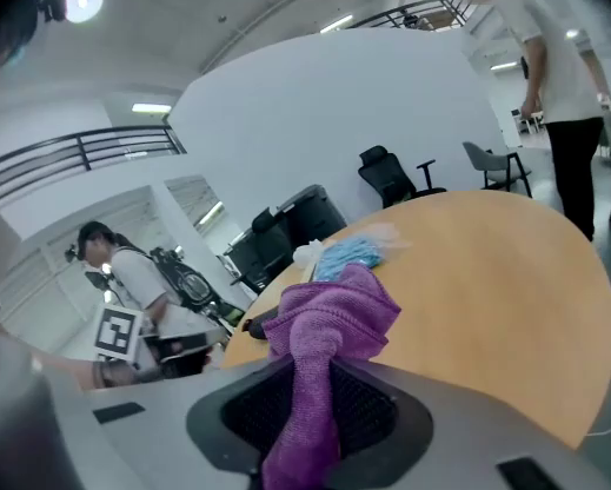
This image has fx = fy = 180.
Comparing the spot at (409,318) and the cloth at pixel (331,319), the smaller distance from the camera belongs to the cloth at pixel (331,319).
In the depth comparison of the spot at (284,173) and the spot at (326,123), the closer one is the spot at (326,123).
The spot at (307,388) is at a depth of 0.08 m.
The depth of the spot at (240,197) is 2.55 m.
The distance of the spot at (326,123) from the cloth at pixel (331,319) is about 2.36 m.
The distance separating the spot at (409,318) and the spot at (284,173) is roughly 2.32 m.
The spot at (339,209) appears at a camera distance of 2.27 m.
